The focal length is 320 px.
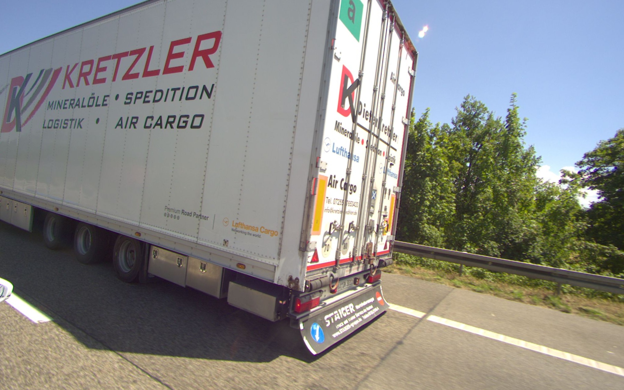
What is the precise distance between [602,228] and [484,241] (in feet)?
23.2

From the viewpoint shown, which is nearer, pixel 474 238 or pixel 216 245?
pixel 216 245

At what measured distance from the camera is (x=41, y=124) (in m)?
6.13

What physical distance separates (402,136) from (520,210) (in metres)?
11.7

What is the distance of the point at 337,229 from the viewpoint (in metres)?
2.81

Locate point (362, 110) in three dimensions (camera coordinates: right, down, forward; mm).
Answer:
(421, -764, 2743)

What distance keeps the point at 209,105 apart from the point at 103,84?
8.45ft

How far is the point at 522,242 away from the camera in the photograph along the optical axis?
1009cm

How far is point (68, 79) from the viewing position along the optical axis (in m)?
5.72

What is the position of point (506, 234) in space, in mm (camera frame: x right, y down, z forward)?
(6267, 954, 10394)

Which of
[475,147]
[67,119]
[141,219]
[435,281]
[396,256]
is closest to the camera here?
[396,256]

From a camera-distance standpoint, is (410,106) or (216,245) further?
(216,245)

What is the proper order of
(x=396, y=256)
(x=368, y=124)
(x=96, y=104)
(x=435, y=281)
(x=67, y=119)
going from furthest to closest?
1. (x=435, y=281)
2. (x=67, y=119)
3. (x=96, y=104)
4. (x=368, y=124)
5. (x=396, y=256)

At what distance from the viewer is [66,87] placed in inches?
226

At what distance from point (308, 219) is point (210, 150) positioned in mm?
1521

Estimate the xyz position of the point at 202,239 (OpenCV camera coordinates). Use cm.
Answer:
(-128, 40, 369)

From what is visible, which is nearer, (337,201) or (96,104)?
(337,201)

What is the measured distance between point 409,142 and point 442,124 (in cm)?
130

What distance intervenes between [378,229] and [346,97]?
1.14 metres

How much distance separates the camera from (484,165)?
1295cm

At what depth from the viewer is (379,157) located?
2639mm

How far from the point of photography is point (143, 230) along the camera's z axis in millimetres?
4276

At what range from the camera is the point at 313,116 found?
2993 mm
